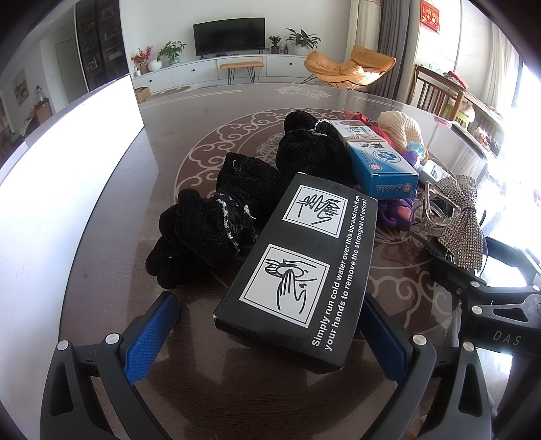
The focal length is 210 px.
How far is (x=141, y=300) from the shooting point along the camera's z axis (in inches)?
4.55

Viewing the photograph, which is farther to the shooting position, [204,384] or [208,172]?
[208,172]

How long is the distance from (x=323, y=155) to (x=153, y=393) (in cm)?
19.9

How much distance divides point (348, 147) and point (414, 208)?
88 mm

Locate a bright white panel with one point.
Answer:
[61, 189]

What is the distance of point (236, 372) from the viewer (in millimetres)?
93

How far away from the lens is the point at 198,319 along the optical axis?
4.37 inches

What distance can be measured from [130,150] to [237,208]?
23.6cm

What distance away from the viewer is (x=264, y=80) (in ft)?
6.723

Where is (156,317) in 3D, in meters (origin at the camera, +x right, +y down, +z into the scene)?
(-0.051, 0.039, 0.083)

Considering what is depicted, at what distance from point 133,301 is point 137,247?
0.044 metres

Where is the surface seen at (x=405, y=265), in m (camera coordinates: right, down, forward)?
(0.105, 0.023, 0.130)

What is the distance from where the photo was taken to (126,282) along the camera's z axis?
123 millimetres

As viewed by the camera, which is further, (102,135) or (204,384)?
(102,135)

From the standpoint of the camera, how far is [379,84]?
169.3 centimetres

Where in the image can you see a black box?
[301, 267]

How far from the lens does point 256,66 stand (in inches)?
70.18

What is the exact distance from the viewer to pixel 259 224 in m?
0.127

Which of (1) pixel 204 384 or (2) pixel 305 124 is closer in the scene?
(1) pixel 204 384
